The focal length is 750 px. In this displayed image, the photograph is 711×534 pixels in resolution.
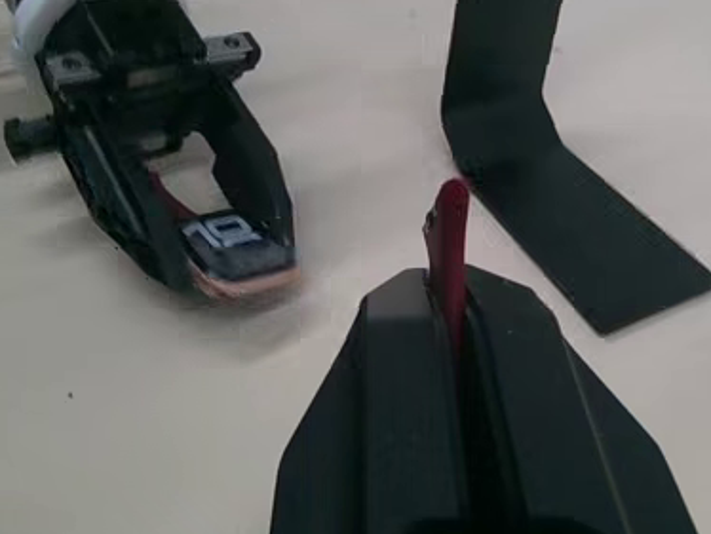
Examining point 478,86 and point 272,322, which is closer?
point 272,322

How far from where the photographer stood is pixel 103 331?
0.245 metres

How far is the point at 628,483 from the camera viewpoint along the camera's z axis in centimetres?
6.4

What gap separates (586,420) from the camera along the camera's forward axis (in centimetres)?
6.6

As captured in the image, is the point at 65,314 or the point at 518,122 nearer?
the point at 65,314

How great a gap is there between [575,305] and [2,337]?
0.191m

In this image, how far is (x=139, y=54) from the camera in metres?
0.247

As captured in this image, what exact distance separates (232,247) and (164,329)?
3.7 cm

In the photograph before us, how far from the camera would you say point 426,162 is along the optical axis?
320 millimetres

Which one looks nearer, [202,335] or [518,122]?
[202,335]

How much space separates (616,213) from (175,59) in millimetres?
179

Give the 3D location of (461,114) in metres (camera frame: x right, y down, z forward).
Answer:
(0.045, -0.065, 0.316)

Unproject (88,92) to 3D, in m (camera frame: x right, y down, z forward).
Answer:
(-0.089, -0.058, 0.247)

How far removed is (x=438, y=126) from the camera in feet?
1.114

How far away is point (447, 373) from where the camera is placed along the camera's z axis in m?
0.071

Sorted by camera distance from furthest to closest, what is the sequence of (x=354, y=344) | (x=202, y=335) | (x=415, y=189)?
(x=415, y=189)
(x=202, y=335)
(x=354, y=344)

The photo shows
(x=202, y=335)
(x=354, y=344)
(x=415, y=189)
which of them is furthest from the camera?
(x=415, y=189)

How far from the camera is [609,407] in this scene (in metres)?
0.072

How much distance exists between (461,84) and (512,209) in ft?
0.188

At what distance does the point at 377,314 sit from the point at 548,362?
0.69 inches

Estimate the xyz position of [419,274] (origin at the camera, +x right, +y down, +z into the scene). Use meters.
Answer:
(0.007, 0.001, 0.087)

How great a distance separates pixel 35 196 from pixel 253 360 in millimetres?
124

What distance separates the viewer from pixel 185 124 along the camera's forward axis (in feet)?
0.912
